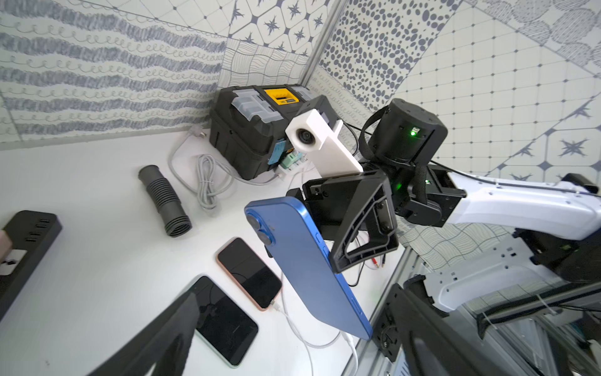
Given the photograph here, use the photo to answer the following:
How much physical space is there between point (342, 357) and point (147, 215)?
0.496 meters

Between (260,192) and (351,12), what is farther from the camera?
(351,12)

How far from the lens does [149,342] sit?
0.220 ft

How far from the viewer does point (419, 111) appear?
248 mm

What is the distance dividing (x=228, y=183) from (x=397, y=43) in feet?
2.202

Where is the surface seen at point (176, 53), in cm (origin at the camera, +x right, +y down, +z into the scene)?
(-29.6, -29.8, 51.8)

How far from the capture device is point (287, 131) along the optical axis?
0.210 metres

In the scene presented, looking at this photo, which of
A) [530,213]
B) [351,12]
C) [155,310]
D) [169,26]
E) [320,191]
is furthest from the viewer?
[351,12]

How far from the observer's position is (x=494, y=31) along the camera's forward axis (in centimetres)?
53.4

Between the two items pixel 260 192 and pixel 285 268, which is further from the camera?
pixel 260 192

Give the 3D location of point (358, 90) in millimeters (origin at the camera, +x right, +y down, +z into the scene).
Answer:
(232, -327, 796)

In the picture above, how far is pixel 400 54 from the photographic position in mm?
678

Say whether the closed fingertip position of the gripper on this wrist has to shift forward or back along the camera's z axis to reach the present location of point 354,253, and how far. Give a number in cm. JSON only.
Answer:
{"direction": "forward", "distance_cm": 7.1}

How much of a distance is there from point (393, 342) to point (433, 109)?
620mm

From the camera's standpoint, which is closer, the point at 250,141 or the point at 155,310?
the point at 155,310

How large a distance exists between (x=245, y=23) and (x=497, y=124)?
2.418ft

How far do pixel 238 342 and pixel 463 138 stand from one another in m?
0.756

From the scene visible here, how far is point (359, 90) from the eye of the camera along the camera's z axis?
791 millimetres

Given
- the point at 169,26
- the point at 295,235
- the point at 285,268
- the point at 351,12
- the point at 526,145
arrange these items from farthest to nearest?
the point at 351,12
the point at 526,145
the point at 169,26
the point at 285,268
the point at 295,235

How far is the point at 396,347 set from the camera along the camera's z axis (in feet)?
1.612

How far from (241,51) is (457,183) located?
638mm

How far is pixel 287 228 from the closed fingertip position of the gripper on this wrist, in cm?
6.6

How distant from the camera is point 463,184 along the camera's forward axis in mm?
289

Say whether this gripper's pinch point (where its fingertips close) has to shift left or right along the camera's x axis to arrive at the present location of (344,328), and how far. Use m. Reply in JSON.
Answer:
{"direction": "right", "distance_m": 0.045}

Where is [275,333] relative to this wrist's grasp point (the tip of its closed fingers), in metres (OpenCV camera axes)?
(-0.042, 0.225, 0.317)

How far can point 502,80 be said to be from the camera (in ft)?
1.787

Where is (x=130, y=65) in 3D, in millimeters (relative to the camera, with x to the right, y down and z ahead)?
(-373, -247, 472)
